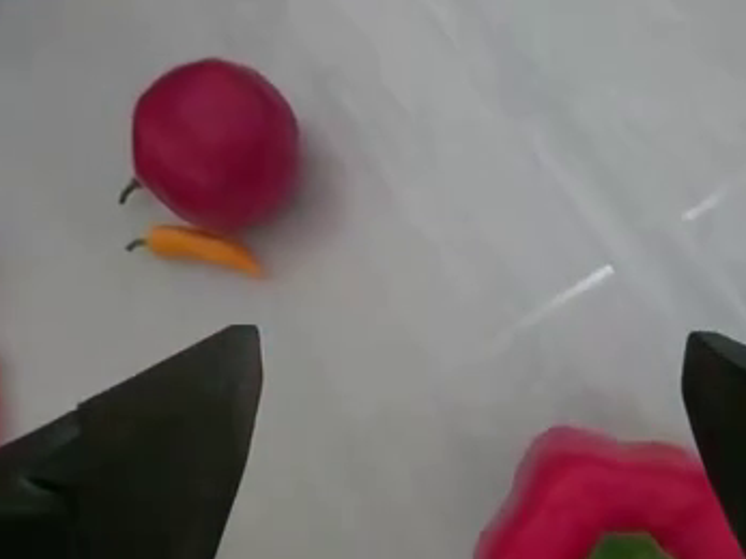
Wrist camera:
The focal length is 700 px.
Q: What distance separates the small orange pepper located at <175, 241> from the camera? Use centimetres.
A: 29.8 cm
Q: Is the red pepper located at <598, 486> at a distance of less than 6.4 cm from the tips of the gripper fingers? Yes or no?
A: no
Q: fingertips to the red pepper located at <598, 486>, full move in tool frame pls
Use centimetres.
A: right by 3.7 cm, down by 7.1 cm and forward by 5.3 cm
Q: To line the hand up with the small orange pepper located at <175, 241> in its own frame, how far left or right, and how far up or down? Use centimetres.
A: left by 11.4 cm and down by 5.2 cm
